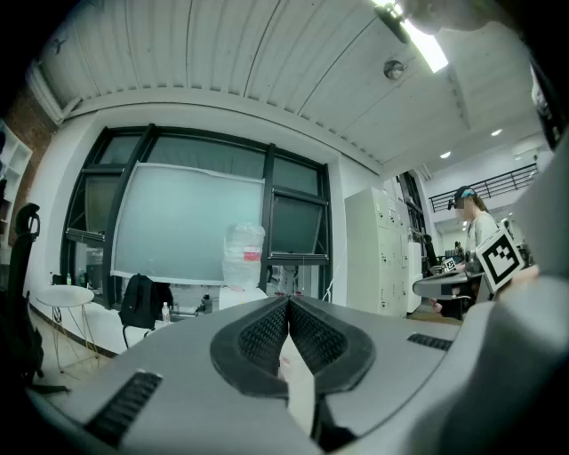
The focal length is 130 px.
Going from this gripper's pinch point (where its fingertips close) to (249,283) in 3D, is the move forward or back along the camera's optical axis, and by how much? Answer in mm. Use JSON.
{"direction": "forward", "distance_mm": 683}

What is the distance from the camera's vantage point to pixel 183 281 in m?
1.075

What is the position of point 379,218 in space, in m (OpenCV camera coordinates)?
(0.957, -0.106, 1.236)

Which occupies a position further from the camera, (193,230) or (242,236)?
(193,230)

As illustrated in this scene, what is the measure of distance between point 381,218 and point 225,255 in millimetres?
1503

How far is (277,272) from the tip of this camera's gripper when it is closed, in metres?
1.612

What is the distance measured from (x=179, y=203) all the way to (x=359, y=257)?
200.4cm

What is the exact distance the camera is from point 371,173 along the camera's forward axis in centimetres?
219.9

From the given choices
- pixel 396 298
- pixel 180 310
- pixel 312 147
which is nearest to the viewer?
pixel 180 310

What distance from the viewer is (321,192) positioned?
2.043 metres

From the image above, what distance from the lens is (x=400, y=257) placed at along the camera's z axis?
1.306 metres

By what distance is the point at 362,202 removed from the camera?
4.577 ft

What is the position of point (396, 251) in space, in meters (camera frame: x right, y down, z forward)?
(1.273, 0.263, 1.293)

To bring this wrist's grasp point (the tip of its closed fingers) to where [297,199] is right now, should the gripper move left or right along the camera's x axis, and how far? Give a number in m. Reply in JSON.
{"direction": "right", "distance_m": 0.129}

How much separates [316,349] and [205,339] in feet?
0.219

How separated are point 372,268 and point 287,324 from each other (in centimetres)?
142.4

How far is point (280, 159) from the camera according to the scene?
1.847 meters

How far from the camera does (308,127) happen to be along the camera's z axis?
1.568m

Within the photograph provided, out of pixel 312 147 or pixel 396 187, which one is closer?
pixel 312 147

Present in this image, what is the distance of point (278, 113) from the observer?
1.390m

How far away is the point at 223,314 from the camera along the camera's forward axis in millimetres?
74

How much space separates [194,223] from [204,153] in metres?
0.906

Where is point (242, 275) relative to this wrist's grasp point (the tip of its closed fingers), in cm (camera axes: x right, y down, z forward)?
(-28.0, 23.8, 66.4)

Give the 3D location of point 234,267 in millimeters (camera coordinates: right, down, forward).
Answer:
(-322, 237, 775)

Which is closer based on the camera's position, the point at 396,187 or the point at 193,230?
the point at 193,230

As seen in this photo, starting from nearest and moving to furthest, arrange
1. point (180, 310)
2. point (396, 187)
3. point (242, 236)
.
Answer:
point (242, 236), point (180, 310), point (396, 187)

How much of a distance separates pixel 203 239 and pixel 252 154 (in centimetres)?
125.9
